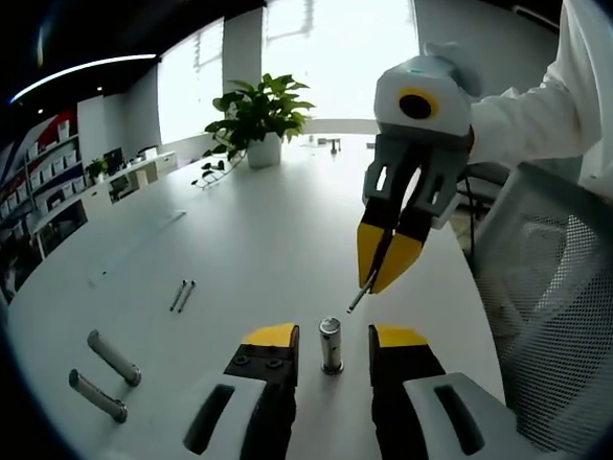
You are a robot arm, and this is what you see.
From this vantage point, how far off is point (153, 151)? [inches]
It's 109.1 inches away.
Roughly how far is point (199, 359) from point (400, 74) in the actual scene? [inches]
~11.1 inches
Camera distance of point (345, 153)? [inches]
Around 36.6 inches.
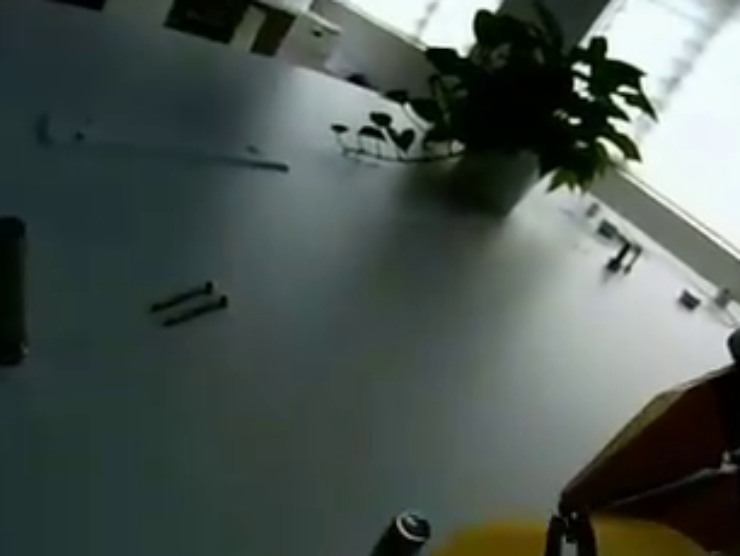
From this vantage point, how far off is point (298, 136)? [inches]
It's 27.9 inches away.
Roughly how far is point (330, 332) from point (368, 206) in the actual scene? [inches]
~10.8 inches
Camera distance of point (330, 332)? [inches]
Around 14.1 inches.
